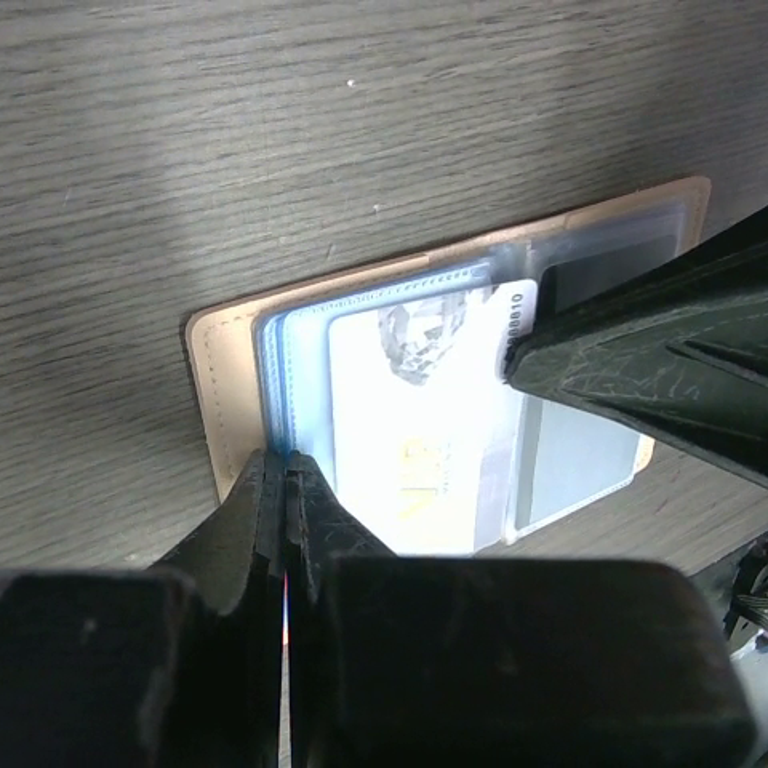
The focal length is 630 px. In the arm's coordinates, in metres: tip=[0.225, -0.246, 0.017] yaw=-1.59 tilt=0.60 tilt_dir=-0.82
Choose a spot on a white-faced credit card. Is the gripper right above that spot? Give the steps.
White-faced credit card: pixel (423, 432)
Where the gripper would land: (271, 452)
Offset right in the picture ≈ 0.039 m
Offset up in the picture ≈ 0.000 m
Picture right, in the arm's axes = (cos(yaw), sin(yaw)) = (cos(-1.59), sin(-1.59)) = (-0.019, -1.000)
Picture up, in the arm's axes = (-sin(yaw), cos(yaw)) = (1.000, -0.019)
Move = offset right · picture right + offset up · picture up = 0.039 · (-0.019, -1.000) + 0.000 · (1.000, -0.019) = (-0.001, -0.039) m
New position = tip + move = (0.225, -0.246) + (-0.001, -0.039) = (0.224, -0.285) m
Distance to move = √((-0.001)² + (-0.039)²) = 0.039 m
Lined up (within 0.02 m)? 0.039 ≥ 0.02, so no
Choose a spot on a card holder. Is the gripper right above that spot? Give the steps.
Card holder: pixel (218, 384)
Where the gripper would land: (271, 452)
Offset right in the picture ≈ -0.013 m
Offset up in the picture ≈ 0.023 m
Picture right, in the arm's axes = (cos(yaw), sin(yaw)) = (cos(-1.59), sin(-1.59)) = (-0.019, -1.000)
Picture up, in the arm's axes = (-sin(yaw), cos(yaw)) = (1.000, -0.019)
Move = offset right · picture right + offset up · picture up = -0.013 · (-0.019, -1.000) + 0.023 · (1.000, -0.019) = (0.023, 0.013) m
New position = tip + move = (0.225, -0.246) + (0.023, 0.013) = (0.248, -0.233) m
Distance to move = √(0.023² + 0.013²) = 0.026 m
Lined up (within 0.02 m)? 0.026 ≥ 0.02, so no
